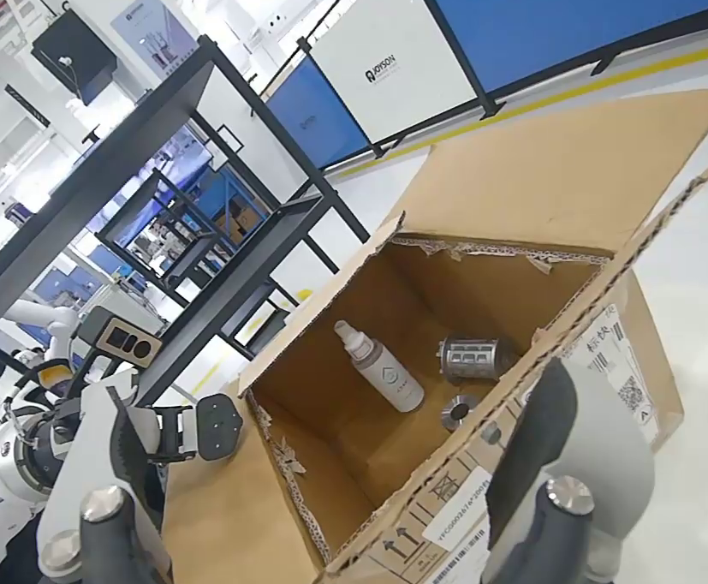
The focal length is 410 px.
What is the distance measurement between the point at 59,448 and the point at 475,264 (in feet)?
1.132

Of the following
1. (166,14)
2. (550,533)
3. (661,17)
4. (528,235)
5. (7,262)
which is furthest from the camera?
(166,14)

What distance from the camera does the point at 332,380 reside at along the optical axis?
0.457m

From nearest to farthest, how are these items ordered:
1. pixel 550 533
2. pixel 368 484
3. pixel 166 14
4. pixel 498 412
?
pixel 550 533 < pixel 498 412 < pixel 368 484 < pixel 166 14

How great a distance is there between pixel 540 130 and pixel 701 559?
1.019 ft

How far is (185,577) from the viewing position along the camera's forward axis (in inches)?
9.92

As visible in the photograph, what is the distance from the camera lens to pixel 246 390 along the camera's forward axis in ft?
1.263

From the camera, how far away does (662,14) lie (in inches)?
73.73

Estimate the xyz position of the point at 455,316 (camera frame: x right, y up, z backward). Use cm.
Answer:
(10.4, -2.8, -43.2)

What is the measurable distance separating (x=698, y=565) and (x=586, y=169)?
9.81 inches

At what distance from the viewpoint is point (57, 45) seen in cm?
299.1

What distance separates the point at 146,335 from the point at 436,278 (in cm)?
27.7

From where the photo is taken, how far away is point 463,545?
22.3cm

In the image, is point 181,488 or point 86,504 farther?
point 181,488

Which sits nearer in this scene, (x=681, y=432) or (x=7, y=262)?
(x=681, y=432)

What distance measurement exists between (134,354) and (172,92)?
1.851ft

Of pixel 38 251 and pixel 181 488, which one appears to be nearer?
pixel 181 488

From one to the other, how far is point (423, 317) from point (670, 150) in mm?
283

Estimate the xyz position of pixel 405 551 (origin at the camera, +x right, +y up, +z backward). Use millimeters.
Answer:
(27, -138, -206)

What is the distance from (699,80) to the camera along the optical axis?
164.5cm

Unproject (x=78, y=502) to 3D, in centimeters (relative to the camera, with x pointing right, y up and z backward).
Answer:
(-5.5, -4.2, -7.6)

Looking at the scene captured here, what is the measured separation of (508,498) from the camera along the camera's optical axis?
3.32 inches

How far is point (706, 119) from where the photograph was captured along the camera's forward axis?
0.226 m
